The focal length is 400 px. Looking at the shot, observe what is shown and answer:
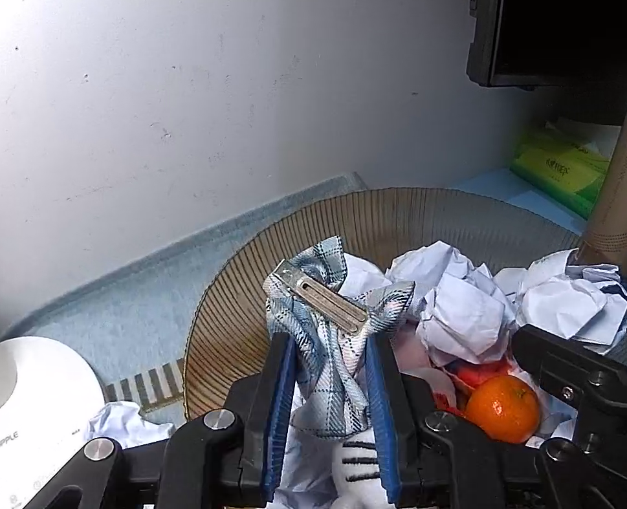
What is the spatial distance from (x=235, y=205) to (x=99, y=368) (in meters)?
0.160

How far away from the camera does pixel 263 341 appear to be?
21.5 centimetres

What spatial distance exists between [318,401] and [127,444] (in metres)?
0.104

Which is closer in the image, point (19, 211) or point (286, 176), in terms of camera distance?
point (19, 211)

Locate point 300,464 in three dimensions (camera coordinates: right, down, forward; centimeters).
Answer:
(-0.5, 7.0, 12.0)

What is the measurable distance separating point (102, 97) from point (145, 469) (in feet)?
0.715

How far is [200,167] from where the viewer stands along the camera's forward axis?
27.0cm

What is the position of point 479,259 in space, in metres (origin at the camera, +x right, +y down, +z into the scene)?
(0.122, 0.004, 0.274)

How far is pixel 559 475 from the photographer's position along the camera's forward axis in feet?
0.183

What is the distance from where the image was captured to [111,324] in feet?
0.868

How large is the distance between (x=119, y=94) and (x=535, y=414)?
289 millimetres

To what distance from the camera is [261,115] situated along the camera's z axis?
271mm

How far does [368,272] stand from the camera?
0.200 m

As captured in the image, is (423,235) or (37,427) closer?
(37,427)

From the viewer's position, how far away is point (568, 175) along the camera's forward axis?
1.253 feet

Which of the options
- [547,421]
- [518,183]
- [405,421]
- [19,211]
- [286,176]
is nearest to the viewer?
[405,421]

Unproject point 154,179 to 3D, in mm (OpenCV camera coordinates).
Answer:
(-110, -51, 257)

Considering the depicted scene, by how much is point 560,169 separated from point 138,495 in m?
0.483

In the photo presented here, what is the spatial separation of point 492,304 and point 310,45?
8.30 inches

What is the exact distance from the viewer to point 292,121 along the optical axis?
0.287m

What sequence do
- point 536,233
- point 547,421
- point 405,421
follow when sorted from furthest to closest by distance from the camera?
point 536,233 → point 547,421 → point 405,421

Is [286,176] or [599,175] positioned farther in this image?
[599,175]

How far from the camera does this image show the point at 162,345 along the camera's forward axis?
0.257 m
